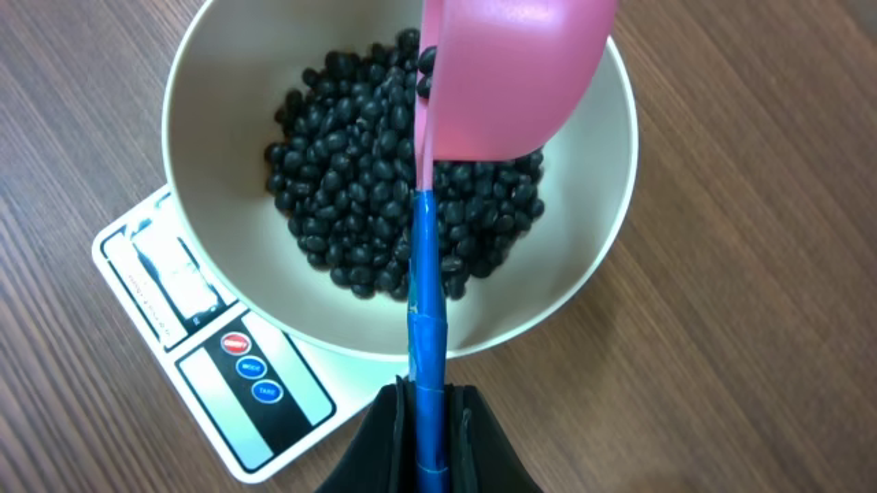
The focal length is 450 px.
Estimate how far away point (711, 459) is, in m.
0.247
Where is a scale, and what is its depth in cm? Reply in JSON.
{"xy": [272, 390], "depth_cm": 21.7}
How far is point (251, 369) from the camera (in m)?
0.218
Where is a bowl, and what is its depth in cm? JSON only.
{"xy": [254, 41], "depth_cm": 17.9}
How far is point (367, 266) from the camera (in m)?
0.202
